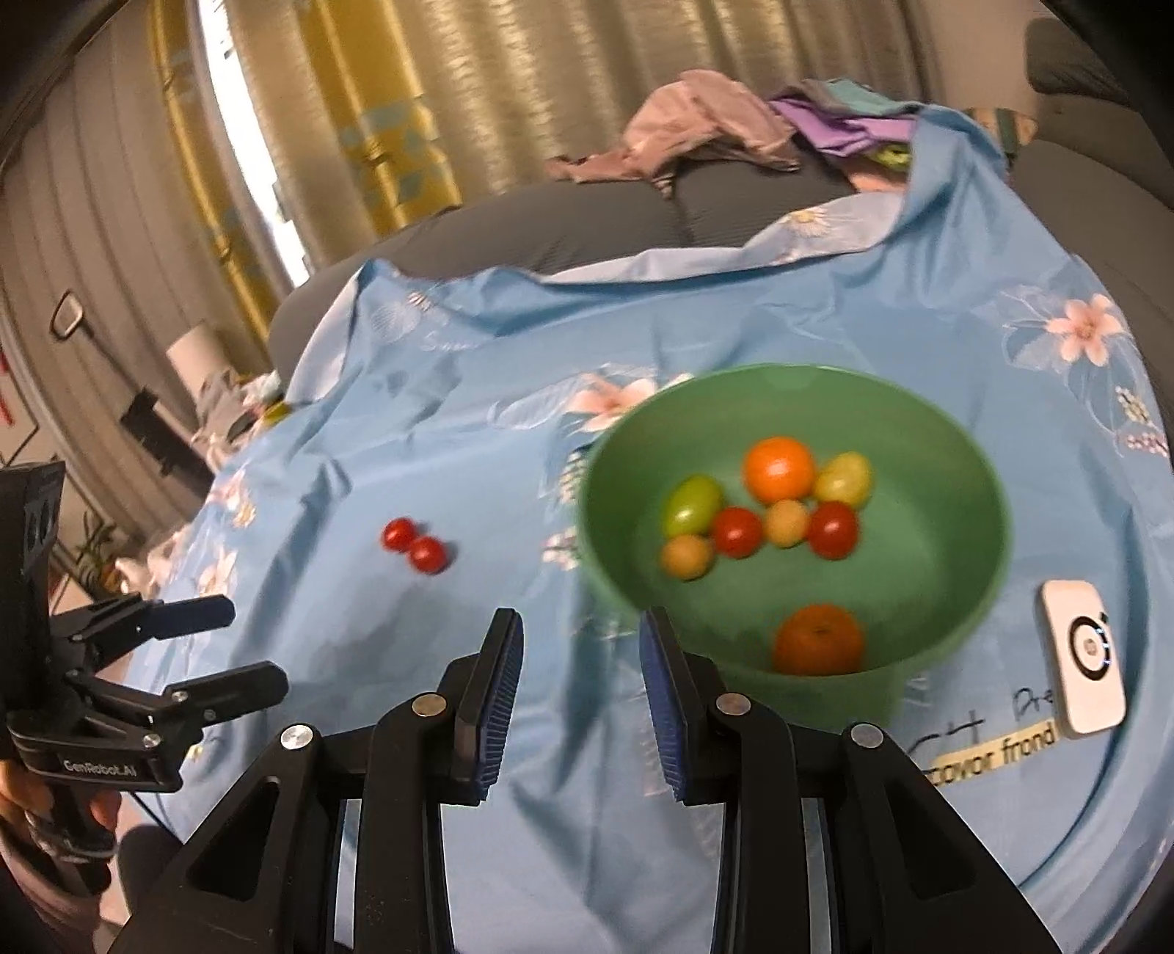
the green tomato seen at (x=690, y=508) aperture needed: 2.8 centimeters.
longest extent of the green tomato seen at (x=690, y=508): 4.2 centimeters.
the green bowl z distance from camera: 18.7 centimeters.
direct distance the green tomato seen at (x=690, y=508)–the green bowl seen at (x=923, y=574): 13.8 centimeters.
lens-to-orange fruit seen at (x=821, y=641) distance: 16.2 centimeters.
